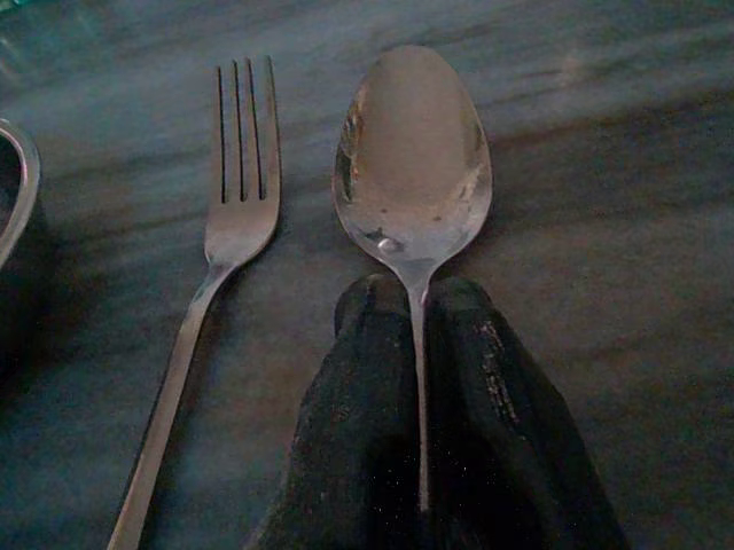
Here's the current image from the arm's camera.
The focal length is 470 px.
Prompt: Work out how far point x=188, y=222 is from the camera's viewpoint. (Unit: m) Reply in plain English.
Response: The distance from the camera to point x=188, y=222 is 0.142 m.

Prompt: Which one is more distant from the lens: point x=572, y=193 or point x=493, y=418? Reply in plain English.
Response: Comparing how far point x=572, y=193 and point x=493, y=418 are from the camera, the farther is point x=572, y=193.

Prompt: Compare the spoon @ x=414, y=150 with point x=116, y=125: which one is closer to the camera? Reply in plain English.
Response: Depth-wise, of the spoon @ x=414, y=150 and point x=116, y=125, the nearer is the spoon @ x=414, y=150.

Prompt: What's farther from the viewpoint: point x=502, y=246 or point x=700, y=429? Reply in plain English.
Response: Of point x=502, y=246 and point x=700, y=429, the more distant from the viewpoint is point x=502, y=246.

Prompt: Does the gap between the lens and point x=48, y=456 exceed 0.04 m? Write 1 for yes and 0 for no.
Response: 1

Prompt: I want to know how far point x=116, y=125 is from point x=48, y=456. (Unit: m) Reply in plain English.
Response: Going straight from point x=116, y=125 to point x=48, y=456 covers 0.143 m.

